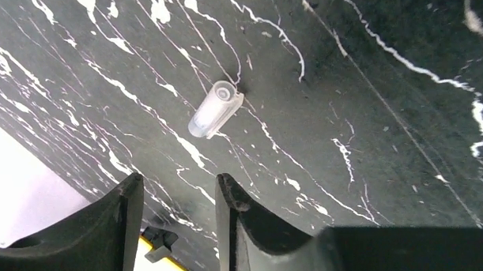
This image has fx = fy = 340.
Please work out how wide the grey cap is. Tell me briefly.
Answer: Around 1.5 cm, I'd say.
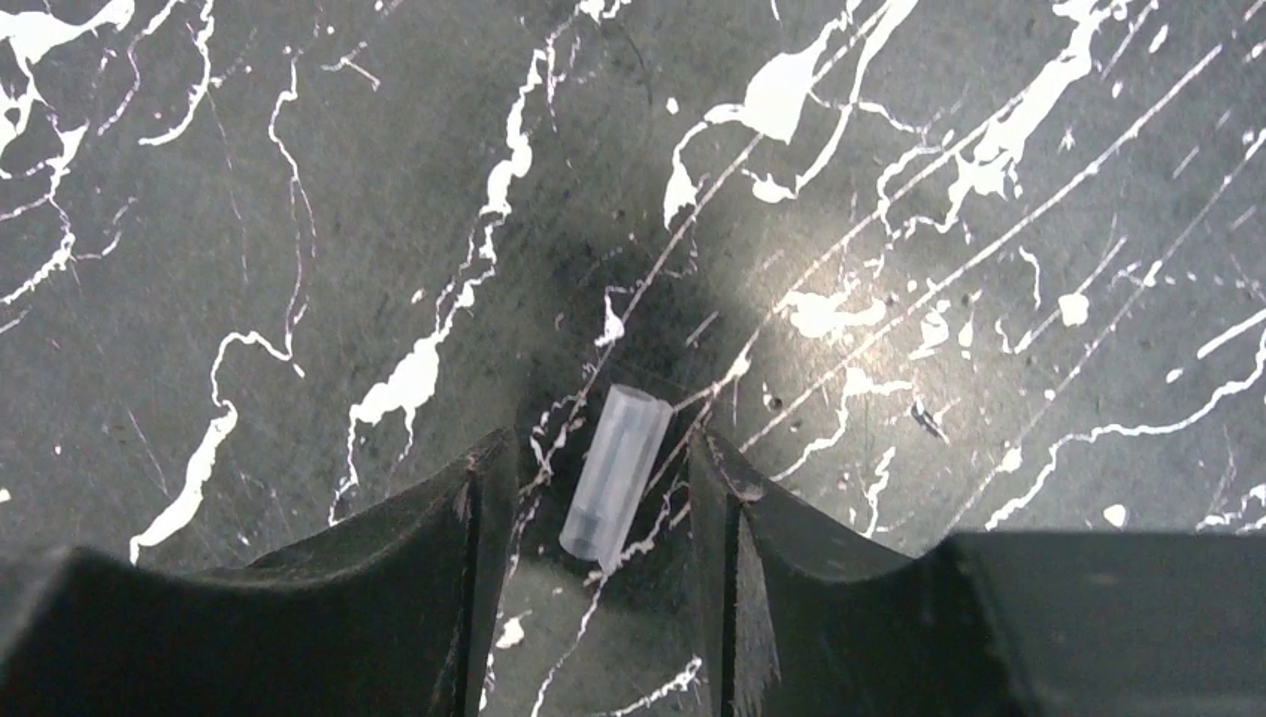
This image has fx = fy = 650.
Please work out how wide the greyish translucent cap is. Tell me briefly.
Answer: Around 1.5 cm, I'd say.
